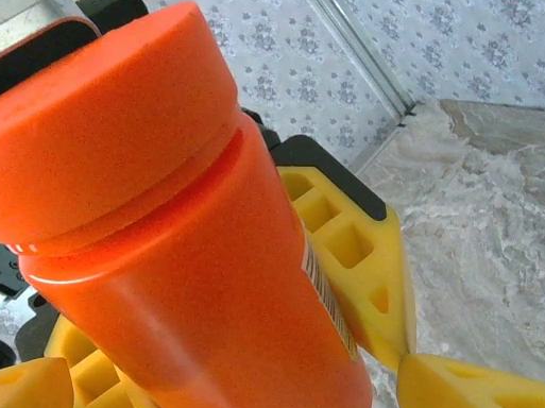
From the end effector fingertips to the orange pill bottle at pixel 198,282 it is 4.0 centimeters.
